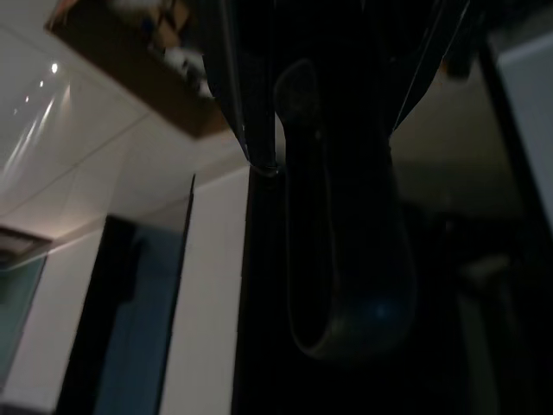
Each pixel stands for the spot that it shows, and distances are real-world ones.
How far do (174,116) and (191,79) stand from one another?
0.099m

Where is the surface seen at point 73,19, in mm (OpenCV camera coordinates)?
(-348, -326, 568)

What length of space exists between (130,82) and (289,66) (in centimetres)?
70.4

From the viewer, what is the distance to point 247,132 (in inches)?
3.05

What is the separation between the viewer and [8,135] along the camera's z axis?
101.5 centimetres

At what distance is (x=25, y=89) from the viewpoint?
33.83 inches

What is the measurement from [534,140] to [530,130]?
22 millimetres

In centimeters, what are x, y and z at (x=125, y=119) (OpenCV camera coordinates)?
(-43.1, -26.1, 95.0)

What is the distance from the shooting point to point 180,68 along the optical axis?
29.74 inches

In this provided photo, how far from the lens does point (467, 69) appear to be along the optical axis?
0.645 metres

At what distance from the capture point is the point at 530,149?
0.606m

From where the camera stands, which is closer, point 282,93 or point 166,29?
point 282,93

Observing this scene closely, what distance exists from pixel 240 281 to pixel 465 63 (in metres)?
0.686

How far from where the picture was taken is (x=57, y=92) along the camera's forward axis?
2.841 ft

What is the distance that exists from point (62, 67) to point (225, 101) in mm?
942

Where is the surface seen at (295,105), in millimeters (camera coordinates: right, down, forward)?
(3, -22, 70)

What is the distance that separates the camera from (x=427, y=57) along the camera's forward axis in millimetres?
65

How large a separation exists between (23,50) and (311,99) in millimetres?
970

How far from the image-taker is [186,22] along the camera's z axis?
2.112ft

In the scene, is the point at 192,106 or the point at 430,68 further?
the point at 192,106
